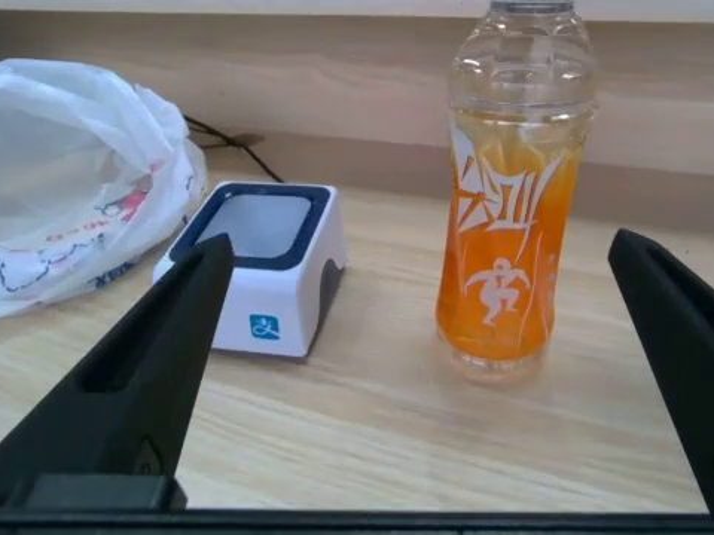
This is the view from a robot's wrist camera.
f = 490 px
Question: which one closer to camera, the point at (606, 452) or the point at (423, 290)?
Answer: the point at (606, 452)

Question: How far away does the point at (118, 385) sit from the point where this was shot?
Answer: 8.8 cm

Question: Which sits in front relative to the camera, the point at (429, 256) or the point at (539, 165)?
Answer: the point at (539, 165)

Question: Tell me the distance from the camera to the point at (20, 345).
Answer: 36.8 cm

